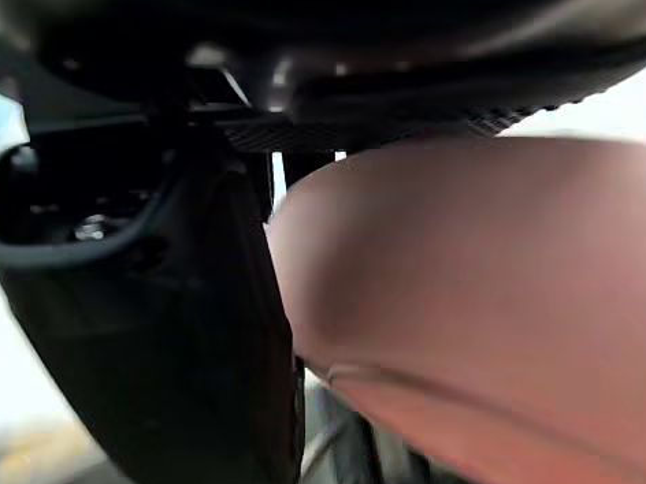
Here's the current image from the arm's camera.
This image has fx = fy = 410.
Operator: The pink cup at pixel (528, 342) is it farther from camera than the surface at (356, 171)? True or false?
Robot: false
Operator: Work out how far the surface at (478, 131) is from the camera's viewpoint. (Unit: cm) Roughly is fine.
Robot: Close to 7 cm.
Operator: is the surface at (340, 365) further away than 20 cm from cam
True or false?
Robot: false
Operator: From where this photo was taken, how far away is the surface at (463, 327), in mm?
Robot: Somewhere near 72 mm.
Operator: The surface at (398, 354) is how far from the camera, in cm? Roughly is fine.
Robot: The surface at (398, 354) sits about 8 cm away.
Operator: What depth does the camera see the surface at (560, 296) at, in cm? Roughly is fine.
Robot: It's 6 cm away.
